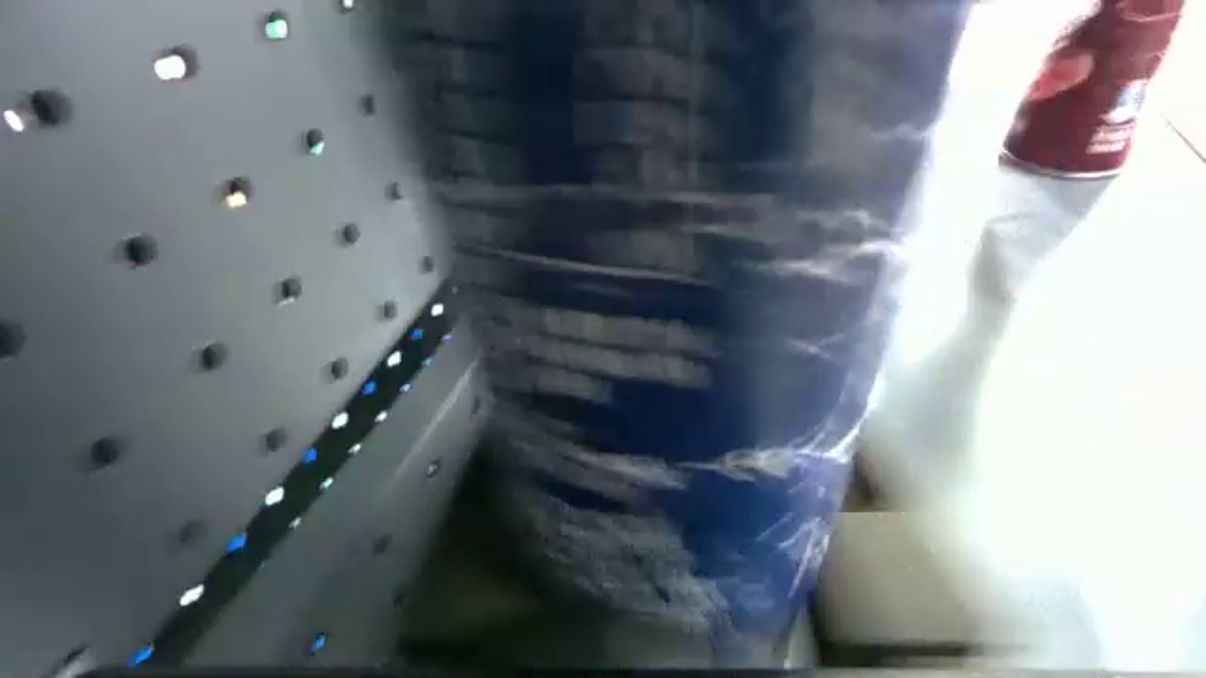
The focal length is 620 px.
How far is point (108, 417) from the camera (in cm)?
10.1
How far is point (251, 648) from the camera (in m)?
0.129
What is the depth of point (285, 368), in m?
0.134
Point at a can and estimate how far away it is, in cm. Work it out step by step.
Pixel: (1078, 113)
Edge pixels: (1046, 61), (1143, 98)
Apparent span = √((1143 − 1046)² + (98 − 61)²) = 104 px
True span ≈ 5.0 cm
Distance from the camera = focal length × true span / apparent span = 620 × 5.0 / 104 = 29.8 cm
